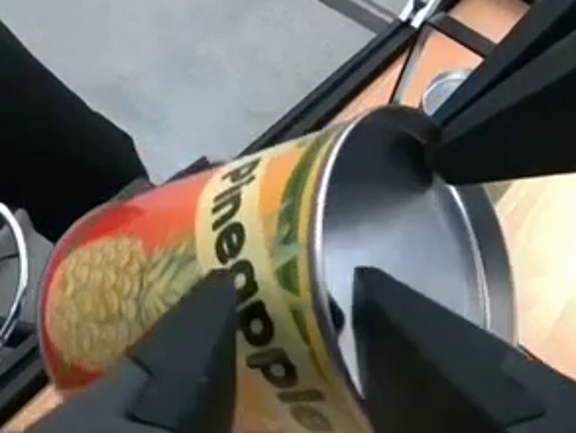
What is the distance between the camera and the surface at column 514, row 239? About 42.4 centimeters.
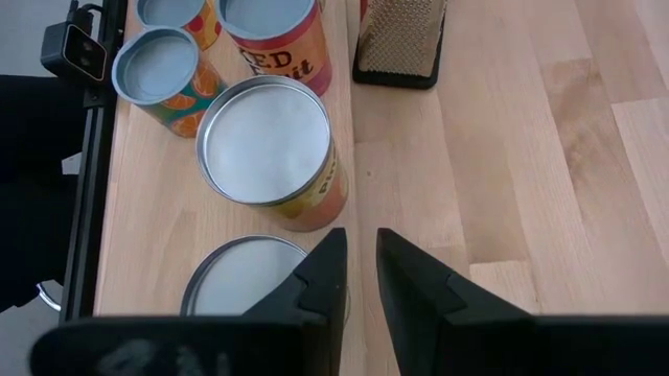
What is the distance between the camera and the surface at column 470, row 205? About 28.1 centimeters.
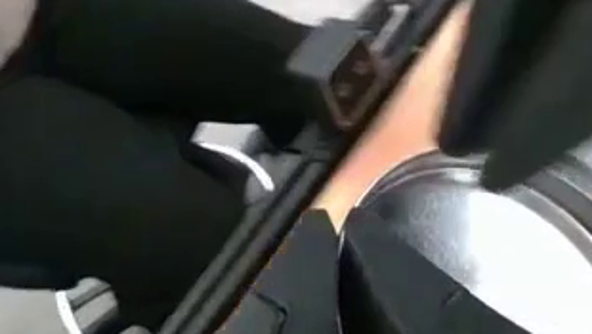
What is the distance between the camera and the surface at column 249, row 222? About 35.0 centimeters.
